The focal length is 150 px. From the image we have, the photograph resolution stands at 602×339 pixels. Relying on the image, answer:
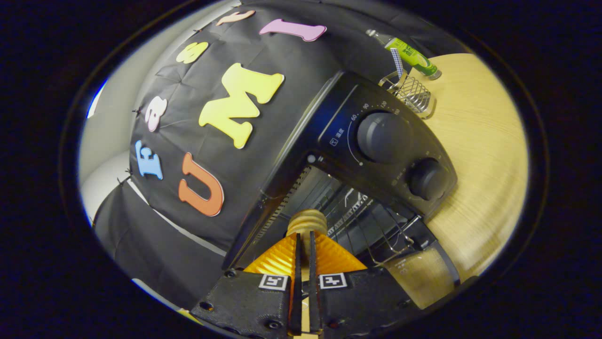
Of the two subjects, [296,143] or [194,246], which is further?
[194,246]

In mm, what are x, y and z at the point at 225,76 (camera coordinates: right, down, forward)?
(-331, -482, 451)

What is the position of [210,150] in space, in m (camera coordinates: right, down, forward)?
(-0.387, -0.120, 0.546)

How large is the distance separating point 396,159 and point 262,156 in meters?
0.495

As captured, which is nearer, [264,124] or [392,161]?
[392,161]

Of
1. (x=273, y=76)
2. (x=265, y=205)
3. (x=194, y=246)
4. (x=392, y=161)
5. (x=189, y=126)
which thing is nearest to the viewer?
(x=392, y=161)

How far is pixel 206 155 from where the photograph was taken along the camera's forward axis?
55.5 centimetres

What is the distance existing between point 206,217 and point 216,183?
9.84 inches

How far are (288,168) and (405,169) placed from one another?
0.269ft

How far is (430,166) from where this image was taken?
0.277 feet

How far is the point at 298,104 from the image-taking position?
1.494ft

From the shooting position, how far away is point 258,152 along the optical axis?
1.724 ft

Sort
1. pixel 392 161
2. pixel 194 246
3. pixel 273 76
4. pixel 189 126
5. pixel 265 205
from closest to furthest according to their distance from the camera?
pixel 392 161, pixel 265 205, pixel 273 76, pixel 189 126, pixel 194 246

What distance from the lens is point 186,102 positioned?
0.500 metres

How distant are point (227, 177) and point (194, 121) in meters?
0.347

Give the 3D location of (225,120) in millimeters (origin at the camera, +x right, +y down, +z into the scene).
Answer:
(-309, -247, 507)

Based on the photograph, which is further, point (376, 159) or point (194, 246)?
point (194, 246)

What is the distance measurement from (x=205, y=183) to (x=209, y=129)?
0.271 meters

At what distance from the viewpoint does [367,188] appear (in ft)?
0.336

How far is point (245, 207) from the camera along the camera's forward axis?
1.978 feet

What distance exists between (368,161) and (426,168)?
0.049m

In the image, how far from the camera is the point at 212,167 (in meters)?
0.564

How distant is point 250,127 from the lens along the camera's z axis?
500mm
